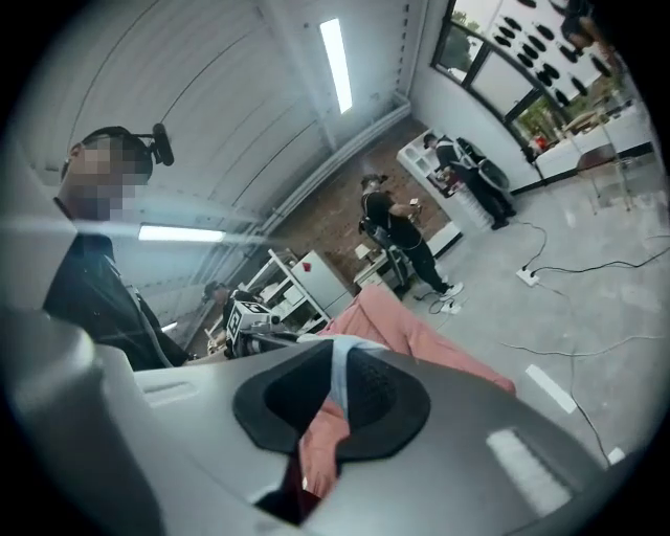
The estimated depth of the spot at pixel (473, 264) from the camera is 5 feet.
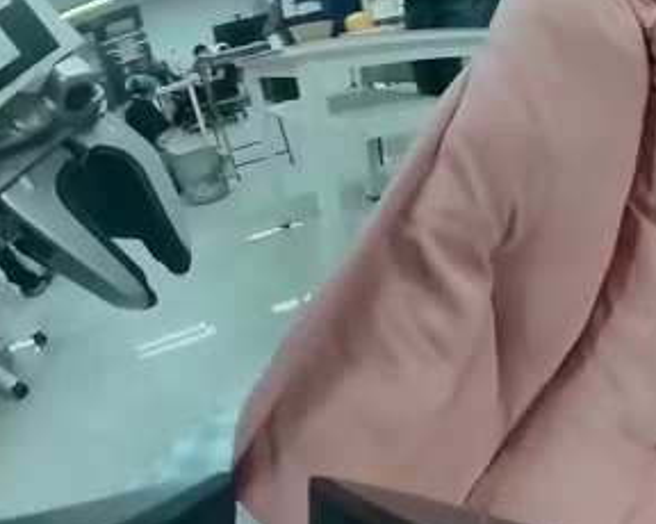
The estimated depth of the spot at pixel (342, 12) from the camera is 3 feet.
